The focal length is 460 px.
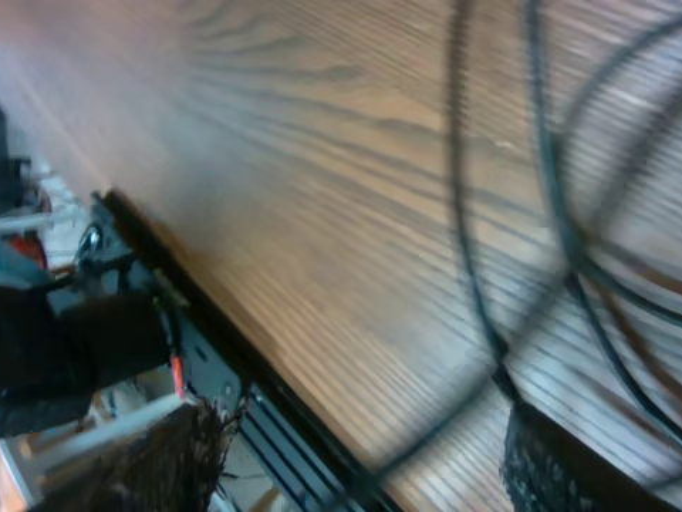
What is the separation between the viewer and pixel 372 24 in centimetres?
20.7

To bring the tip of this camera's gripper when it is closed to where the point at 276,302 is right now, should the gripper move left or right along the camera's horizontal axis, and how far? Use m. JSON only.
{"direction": "left", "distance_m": 0.047}

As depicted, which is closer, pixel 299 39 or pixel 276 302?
pixel 299 39

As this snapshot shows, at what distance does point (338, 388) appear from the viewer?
0.28 metres

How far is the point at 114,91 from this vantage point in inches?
15.45

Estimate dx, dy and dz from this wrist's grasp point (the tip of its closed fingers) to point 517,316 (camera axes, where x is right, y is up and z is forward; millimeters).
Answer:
(68, 9, 94)

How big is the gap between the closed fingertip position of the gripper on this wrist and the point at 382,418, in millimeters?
173

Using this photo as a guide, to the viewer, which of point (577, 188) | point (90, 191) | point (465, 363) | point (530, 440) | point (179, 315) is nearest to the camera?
point (530, 440)

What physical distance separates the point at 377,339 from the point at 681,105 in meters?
0.17

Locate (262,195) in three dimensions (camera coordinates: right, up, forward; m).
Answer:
(-0.048, 0.037, 0.288)

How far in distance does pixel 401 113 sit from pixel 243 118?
0.12 meters

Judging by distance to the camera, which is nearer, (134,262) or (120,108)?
(134,262)

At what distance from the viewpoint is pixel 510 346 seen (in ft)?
0.64

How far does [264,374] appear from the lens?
1.048 feet

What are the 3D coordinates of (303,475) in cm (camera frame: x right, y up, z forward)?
(-2.3, -13.9, 29.4)

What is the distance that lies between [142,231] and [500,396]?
1.054ft

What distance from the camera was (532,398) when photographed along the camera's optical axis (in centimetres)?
19.3

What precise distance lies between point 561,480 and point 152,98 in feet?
1.20

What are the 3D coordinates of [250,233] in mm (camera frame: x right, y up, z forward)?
(-58, 14, 304)

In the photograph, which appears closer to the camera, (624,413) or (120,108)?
(624,413)

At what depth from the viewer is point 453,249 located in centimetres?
20.3

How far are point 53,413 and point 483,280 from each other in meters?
0.26

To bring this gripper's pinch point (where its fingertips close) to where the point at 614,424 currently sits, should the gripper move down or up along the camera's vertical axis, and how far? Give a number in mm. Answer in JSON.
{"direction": "down", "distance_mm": 31}

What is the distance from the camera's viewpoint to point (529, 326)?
0.19 m

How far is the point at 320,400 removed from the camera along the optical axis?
0.29m

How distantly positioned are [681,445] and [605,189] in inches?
3.75

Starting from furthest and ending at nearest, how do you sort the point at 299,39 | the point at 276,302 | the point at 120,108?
the point at 120,108
the point at 276,302
the point at 299,39
